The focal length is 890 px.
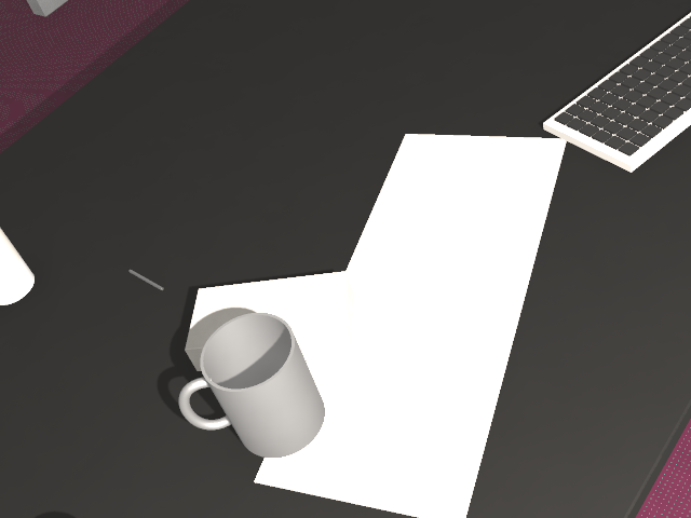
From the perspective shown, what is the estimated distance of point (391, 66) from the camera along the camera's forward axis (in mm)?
1256

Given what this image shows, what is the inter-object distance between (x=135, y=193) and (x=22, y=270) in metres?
0.185

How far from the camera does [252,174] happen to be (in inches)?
45.75

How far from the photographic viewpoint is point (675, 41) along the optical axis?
1.122 m

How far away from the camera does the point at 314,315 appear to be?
910mm

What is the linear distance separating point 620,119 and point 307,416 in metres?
0.515

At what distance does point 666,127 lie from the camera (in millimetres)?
1019

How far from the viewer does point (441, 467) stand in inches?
31.57

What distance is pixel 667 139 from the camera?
1015mm

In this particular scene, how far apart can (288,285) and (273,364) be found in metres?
0.100

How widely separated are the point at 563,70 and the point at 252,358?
580 millimetres

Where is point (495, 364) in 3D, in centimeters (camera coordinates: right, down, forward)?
(14.4, 10.2, 86.6)

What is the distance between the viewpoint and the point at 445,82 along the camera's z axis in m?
1.200

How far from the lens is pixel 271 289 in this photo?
95.0 centimetres

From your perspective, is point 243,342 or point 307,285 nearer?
point 243,342

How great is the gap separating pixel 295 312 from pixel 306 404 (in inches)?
4.89

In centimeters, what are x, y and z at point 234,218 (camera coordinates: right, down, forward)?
(-13.8, -5.0, 110.9)

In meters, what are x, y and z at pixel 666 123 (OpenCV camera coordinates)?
(0.364, -0.154, 1.019)

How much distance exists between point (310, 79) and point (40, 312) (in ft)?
1.641
